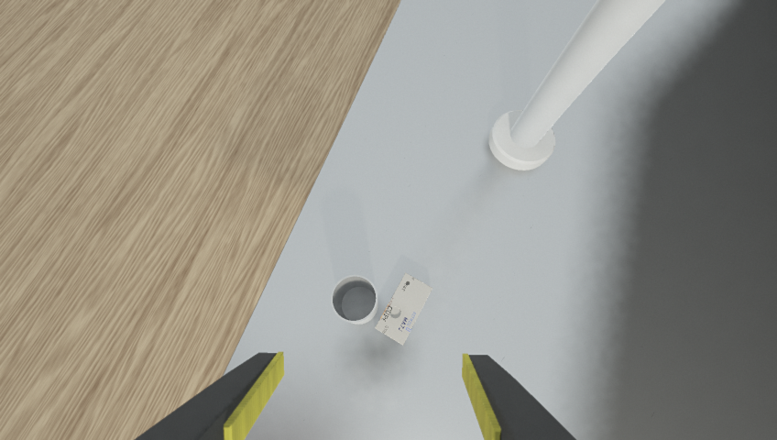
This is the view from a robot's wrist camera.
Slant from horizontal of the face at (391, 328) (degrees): 0
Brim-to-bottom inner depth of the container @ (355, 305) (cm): 8
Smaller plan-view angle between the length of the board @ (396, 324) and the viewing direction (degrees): 26
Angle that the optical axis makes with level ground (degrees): 71
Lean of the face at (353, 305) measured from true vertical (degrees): 90
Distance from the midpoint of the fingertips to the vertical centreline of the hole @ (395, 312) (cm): 4
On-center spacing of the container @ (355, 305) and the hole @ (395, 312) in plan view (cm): 4
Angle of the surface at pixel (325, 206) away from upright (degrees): 90
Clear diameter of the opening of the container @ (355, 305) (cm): 4
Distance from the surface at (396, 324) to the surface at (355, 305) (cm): 6
